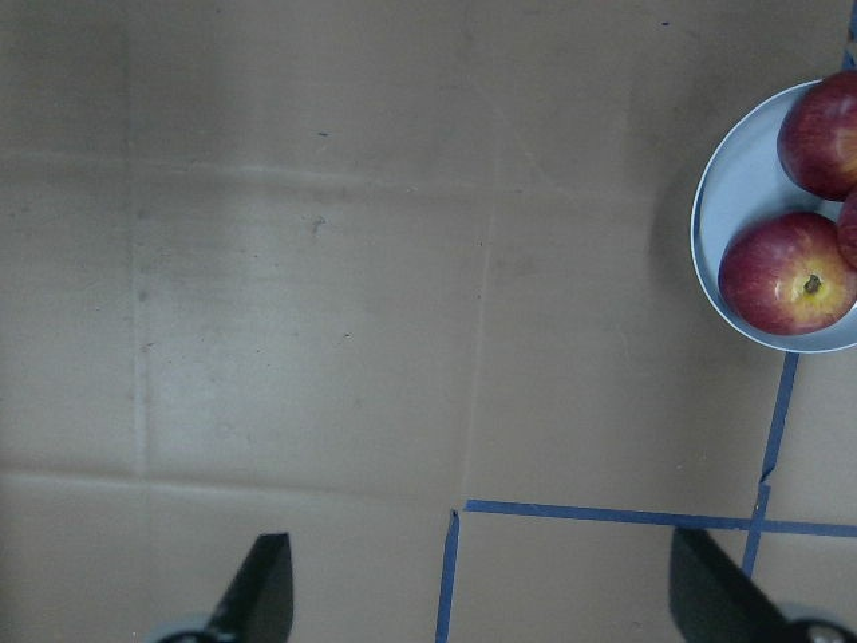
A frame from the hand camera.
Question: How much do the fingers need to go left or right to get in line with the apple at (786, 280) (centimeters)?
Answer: For the apple at (786, 280): 20.2 cm to the right.

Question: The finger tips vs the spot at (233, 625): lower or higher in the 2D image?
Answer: The finger tips are higher in the 2D image.

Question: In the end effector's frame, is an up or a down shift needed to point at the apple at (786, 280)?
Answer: For pointing at the apple at (786, 280), the required vertical shift in the gripper frame is up.

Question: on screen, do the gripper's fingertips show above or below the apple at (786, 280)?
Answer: The gripper's fingertips appear below the apple at (786, 280) in the shot.

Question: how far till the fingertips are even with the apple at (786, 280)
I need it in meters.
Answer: About 0.226 m along the axis.

